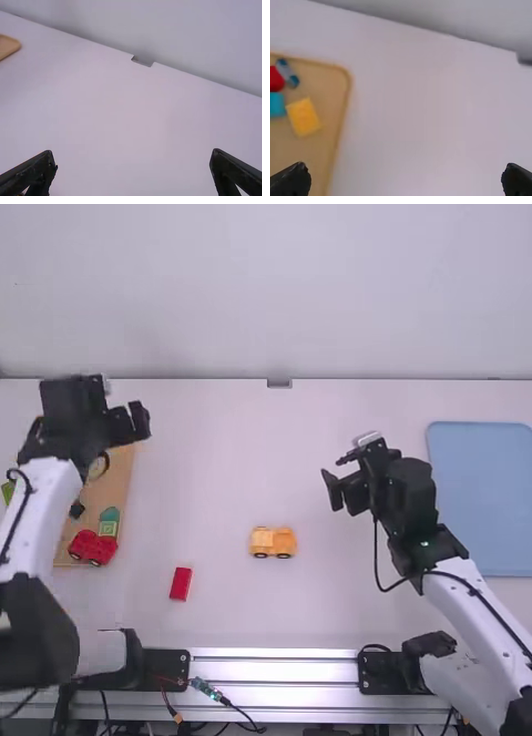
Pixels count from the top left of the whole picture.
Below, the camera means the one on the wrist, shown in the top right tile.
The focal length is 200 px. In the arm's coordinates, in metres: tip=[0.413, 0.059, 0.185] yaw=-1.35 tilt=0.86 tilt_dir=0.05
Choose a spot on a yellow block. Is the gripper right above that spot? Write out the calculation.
Yellow block: at (303, 116)
Where the gripper would land: (376, 180)
Error right in the picture ≈ -0.106 m
Error up in the picture ≈ 0.082 m
Picture right, in the arm's axes = (cos(yaw), sin(yaw)) = (cos(-1.35), sin(-1.35)) = (0.219, -0.976)
Picture up, in the arm's axes = (-sin(yaw), cos(yaw)) = (0.976, 0.219)
Move = error right · picture right + error up · picture up = -0.106 · (0.219, -0.976) + 0.082 · (0.976, 0.219) = (0.057, 0.121) m
Target = tip + move = (0.413, 0.059) + (0.057, 0.121) = (0.470, 0.180) m
Distance to move = √(0.057² + 0.121²) = 0.134 m
Lined up (within 0.02 m)? 0.134 ≥ 0.02, so no
